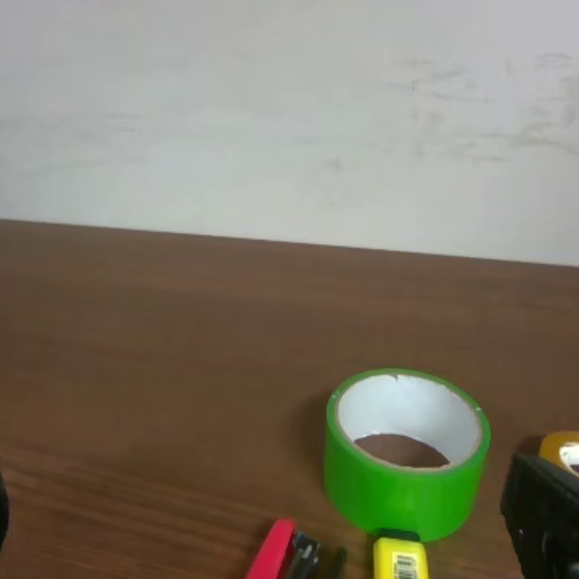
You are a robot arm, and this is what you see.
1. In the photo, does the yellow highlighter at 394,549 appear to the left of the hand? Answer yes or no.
no
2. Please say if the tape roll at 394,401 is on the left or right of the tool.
right
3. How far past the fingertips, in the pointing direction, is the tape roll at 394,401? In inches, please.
about 7.9 in
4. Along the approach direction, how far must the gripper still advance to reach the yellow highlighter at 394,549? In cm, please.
about 10.9 cm
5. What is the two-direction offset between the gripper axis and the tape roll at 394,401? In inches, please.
right by 3.3 in, then down by 5.2 in
